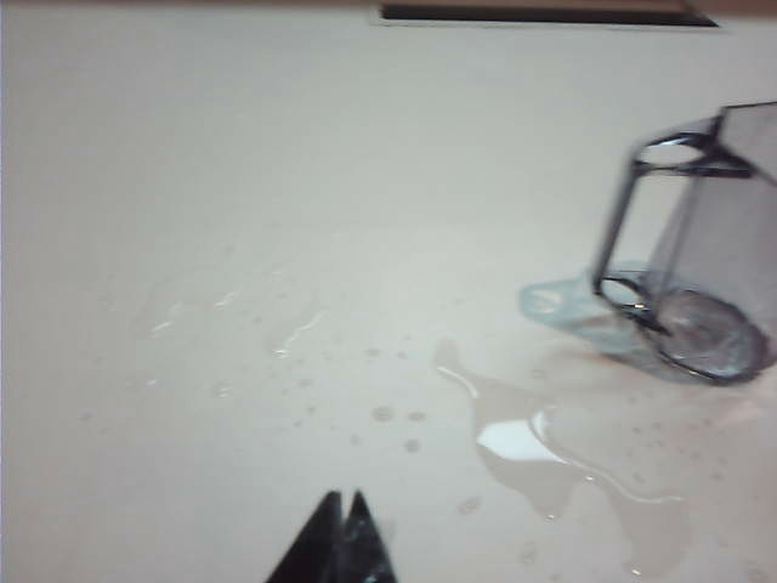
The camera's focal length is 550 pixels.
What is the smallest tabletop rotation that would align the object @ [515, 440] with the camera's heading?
Around 47°
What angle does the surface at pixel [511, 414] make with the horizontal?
Around 0°
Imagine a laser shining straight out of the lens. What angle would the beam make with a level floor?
Around 44°
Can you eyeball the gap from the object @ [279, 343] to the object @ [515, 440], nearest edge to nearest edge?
Around 5.9cm
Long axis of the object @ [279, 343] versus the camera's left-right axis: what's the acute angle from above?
Around 60°
